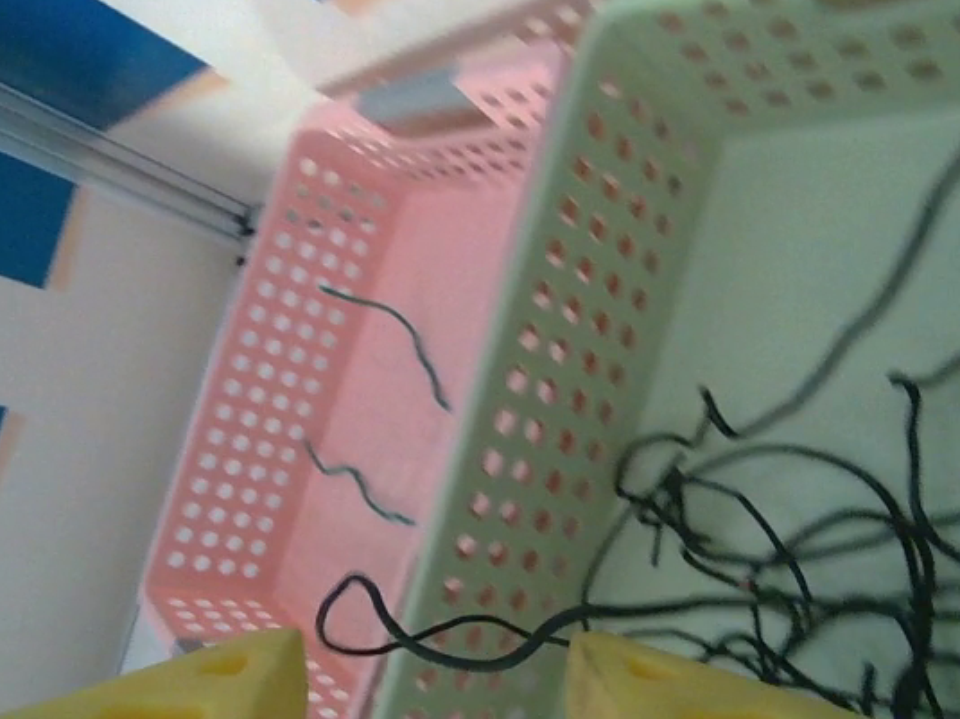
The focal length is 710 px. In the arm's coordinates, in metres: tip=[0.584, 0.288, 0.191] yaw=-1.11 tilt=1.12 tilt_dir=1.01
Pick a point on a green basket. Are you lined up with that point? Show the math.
Green basket: at (691, 70)
Going straight down, the gripper lands at: (858, 692)
Gap right in the picture ≈ 0.006 m (measured parallel to the ground, though from here the point appears left of the landing spot)
Gap up in the picture ≈ 0.197 m
Picture right, in the arm's axes = (cos(yaw), sin(yaw)) = (cos(-1.11), sin(-1.11)) = (0.445, -0.896)
Picture up, in the arm's axes = (-sin(yaw), cos(yaw)) = (0.896, 0.445)
Move = gap right * picture right + gap up * picture up = 0.006 * (0.445, -0.896) + 0.197 * (0.896, 0.445) = (0.179, 0.082) m
Goal = tip + move = (0.584, 0.288) + (0.179, 0.082) = (0.763, 0.370) m
Distance to move = sqrt(0.179^2 + 0.082^2) = 0.197 m
Lined up (within 0.02 m)? 0.197 >= 0.02, so no
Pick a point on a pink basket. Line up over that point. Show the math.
Pink basket: at (384, 217)
Going straight down, the gripper lands at: (858, 692)
Gap right in the picture ≈ -0.201 m
Gap up in the picture ≈ 0.273 m
Picture right, in the arm's axes = (cos(yaw), sin(yaw)) = (cos(-1.11), sin(-1.11)) = (0.445, -0.896)
Picture up, in the arm's axes = (-sin(yaw), cos(yaw)) = (0.896, 0.445)
Move = gap right * picture right + gap up * picture up = -0.201 * (0.445, -0.896) + 0.273 * (0.896, 0.445) = (0.155, 0.302) m
Goal = tip + move = (0.584, 0.288) + (0.155, 0.302) = (0.739, 0.590) m
Distance to move = sqrt(0.155^2 + 0.302^2) = 0.339 m
Lined up already (within 0.02 m)? 0.339 >= 0.02, so no
